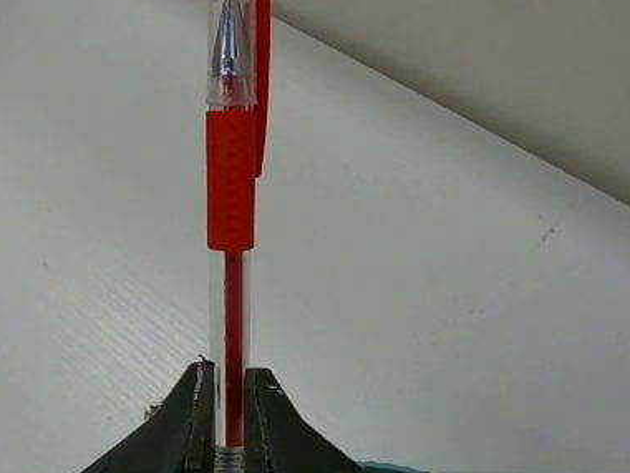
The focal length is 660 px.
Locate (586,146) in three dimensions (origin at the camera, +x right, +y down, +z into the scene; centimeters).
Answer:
(14.7, -4.8, 38.4)

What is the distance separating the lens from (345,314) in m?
0.339

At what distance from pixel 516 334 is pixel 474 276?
3.7 cm

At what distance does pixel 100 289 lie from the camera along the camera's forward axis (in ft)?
1.117

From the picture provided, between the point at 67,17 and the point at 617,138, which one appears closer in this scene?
the point at 617,138

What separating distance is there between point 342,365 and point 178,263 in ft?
0.345

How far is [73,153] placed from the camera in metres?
0.395

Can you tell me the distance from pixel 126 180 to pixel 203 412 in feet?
0.949

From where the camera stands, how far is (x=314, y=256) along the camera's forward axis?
358 mm

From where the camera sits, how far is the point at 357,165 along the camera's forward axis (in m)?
0.397

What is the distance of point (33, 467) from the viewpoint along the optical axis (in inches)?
11.20

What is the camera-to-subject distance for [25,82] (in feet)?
1.408

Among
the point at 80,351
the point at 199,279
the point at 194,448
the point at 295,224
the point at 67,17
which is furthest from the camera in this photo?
the point at 67,17

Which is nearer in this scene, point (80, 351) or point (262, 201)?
point (80, 351)

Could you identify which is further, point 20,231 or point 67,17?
point 67,17

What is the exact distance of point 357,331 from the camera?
33.4 cm

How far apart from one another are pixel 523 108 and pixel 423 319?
5.52 inches

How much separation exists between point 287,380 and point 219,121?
0.206 metres

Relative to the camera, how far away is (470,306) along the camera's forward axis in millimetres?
345

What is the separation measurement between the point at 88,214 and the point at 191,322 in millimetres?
96

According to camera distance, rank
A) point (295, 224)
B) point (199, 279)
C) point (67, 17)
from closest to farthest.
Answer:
point (199, 279), point (295, 224), point (67, 17)

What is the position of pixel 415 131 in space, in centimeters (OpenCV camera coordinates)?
(5.9, -6.2, 41.2)

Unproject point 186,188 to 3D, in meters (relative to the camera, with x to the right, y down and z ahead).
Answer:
(-0.076, -0.028, 0.382)
